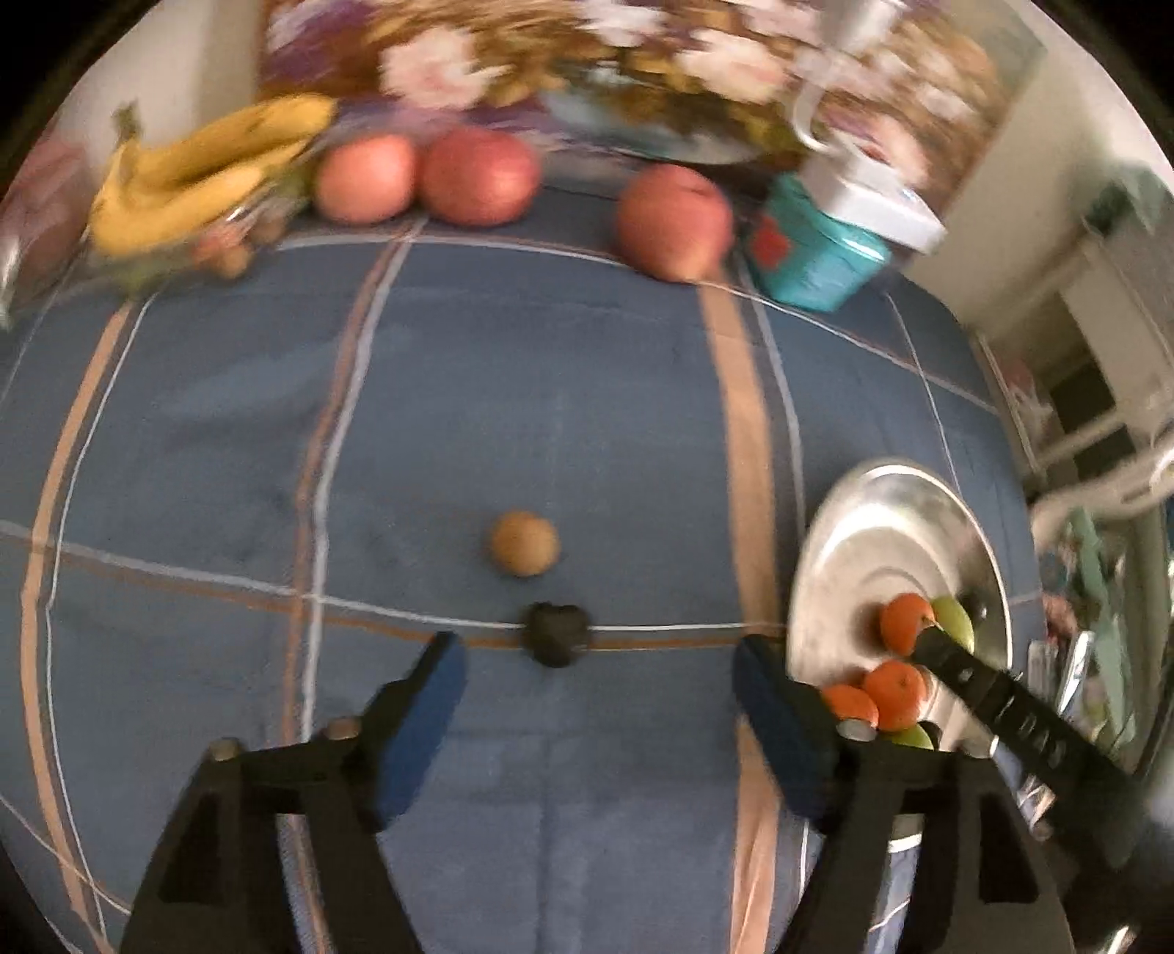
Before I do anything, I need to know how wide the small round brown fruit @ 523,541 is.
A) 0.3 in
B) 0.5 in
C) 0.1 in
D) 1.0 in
D
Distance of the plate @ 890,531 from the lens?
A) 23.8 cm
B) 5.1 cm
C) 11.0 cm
A
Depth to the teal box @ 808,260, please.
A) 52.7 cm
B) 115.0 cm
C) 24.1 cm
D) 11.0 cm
C
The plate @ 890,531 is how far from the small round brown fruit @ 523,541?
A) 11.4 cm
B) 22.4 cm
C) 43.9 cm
B
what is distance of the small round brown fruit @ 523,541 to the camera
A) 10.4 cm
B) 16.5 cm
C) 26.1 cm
B
